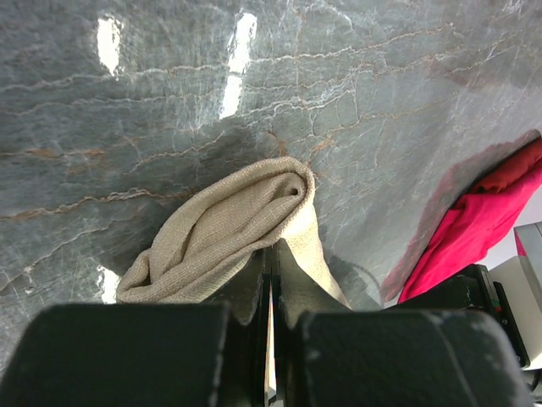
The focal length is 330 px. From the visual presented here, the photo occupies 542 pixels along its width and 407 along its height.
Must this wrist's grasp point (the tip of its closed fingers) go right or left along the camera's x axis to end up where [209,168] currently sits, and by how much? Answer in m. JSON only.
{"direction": "left", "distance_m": 0.024}

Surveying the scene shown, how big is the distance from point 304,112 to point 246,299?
0.297ft

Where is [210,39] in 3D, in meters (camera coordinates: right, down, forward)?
(-0.020, -0.050, 0.099)

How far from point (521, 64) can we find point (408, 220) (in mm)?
163

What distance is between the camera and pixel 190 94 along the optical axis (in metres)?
0.10

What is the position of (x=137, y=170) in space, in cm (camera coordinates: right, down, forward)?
(-4.5, -1.1, 10.8)

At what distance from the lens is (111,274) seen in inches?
4.95

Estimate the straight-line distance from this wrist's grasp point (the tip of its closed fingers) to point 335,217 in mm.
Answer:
82

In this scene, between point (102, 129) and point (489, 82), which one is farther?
point (489, 82)

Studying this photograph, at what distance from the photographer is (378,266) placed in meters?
0.34

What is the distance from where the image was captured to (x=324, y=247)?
234 mm

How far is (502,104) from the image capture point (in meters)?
0.31

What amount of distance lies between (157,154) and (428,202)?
29.2cm

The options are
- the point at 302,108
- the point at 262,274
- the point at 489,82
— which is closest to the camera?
the point at 262,274

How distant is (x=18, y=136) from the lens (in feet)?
0.27

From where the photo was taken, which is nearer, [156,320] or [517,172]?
[156,320]

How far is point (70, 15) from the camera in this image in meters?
0.08

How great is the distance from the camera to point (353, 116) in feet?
0.55

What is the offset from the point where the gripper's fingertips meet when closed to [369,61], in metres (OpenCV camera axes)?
(0.045, -0.085, 0.003)

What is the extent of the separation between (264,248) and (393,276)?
328mm

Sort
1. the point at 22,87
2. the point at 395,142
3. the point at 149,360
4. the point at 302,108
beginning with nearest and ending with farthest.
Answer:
the point at 149,360 → the point at 22,87 → the point at 302,108 → the point at 395,142

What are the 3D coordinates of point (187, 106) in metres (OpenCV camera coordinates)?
(-0.029, -0.032, 0.107)

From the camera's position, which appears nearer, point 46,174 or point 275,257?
point 46,174

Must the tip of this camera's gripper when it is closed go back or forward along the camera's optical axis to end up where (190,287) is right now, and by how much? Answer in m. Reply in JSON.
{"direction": "back", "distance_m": 0.027}

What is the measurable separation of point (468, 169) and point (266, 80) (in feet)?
1.04

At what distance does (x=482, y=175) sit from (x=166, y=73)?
1.411ft

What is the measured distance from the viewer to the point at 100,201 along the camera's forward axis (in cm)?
10.6
